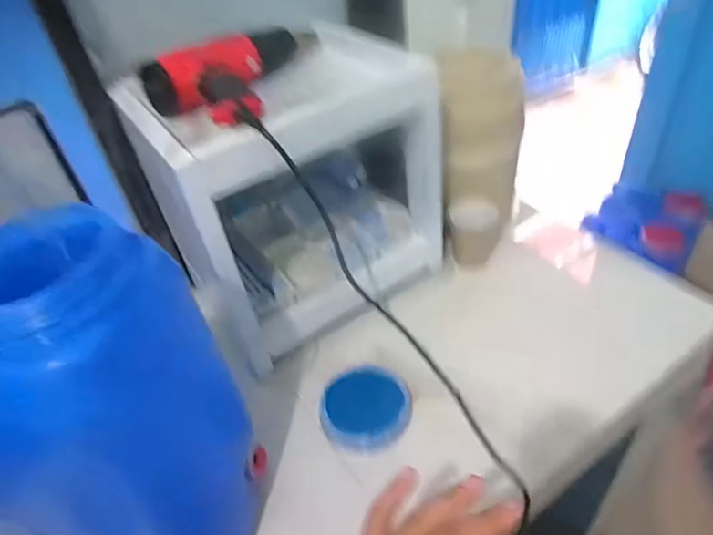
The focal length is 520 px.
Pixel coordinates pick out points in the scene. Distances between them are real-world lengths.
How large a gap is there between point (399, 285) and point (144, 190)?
0.42 meters

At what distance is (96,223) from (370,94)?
37.3 centimetres

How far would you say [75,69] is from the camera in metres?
0.66

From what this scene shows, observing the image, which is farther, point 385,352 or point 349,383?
point 385,352

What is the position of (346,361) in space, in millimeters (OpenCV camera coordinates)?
(-15, 140, 769)

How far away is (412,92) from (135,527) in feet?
1.88

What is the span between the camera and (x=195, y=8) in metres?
0.75

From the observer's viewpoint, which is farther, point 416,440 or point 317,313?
point 317,313

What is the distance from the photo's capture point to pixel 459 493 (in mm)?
349

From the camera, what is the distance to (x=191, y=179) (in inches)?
21.05

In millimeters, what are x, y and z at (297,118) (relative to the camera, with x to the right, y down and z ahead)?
(-67, -171, 592)

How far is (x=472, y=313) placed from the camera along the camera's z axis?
903 millimetres

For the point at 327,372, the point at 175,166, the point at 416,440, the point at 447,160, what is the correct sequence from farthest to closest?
the point at 447,160 > the point at 327,372 > the point at 416,440 > the point at 175,166

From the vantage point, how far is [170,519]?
50.0cm

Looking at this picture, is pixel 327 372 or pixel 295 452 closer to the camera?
pixel 295 452

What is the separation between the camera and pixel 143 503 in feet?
1.58

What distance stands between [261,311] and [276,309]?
24 millimetres

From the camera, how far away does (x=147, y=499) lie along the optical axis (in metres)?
0.48

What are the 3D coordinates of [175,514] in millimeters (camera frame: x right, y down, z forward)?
(-175, 239, 502)

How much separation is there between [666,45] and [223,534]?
1.86m

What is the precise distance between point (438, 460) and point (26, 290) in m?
0.48

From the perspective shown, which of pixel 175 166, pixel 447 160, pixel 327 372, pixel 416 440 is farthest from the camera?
pixel 447 160

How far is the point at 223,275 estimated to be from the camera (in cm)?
61.4
